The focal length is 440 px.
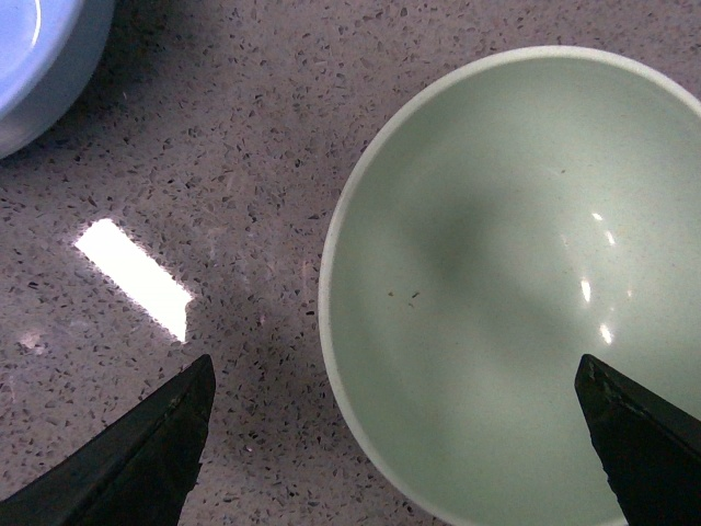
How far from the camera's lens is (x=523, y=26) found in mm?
174

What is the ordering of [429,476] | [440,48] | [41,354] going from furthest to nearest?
[440,48], [41,354], [429,476]

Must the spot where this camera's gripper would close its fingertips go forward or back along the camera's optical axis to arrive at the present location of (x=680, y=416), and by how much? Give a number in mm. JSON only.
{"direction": "back", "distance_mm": 23}

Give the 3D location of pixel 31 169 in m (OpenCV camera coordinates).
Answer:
(-0.110, -0.034, 0.149)

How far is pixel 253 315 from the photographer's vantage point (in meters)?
0.161

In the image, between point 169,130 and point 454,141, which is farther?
point 169,130

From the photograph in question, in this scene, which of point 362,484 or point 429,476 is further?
point 362,484

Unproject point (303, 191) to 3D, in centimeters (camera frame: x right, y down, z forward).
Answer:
(-1.8, -2.9, 16.3)

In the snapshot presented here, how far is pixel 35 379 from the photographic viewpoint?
149 mm

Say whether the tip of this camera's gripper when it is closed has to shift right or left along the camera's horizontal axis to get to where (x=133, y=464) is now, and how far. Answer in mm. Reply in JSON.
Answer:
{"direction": "left", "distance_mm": 42}

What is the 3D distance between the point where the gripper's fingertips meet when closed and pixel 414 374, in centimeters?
5.9

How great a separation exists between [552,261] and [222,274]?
0.406 ft

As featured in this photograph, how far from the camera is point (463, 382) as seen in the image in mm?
160

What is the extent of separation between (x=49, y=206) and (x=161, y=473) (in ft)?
0.383

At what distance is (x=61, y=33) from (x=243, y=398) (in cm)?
12.2

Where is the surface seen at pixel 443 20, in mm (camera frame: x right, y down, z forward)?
(36, -97, 170)

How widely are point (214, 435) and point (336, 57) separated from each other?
14.8 cm

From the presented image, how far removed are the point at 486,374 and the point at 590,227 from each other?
6.6 cm

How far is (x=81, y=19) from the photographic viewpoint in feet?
0.330

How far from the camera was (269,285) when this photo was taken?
162 mm

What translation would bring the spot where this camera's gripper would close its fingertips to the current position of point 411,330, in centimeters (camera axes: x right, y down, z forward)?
(1.4, 0.0, 5.9)

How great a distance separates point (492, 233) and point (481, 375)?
53 millimetres

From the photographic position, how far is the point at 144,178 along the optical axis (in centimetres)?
15.4

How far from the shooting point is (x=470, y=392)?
0.159 meters

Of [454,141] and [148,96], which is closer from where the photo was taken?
[454,141]

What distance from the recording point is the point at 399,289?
15.8 centimetres

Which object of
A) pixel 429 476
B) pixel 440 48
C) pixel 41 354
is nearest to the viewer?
pixel 429 476
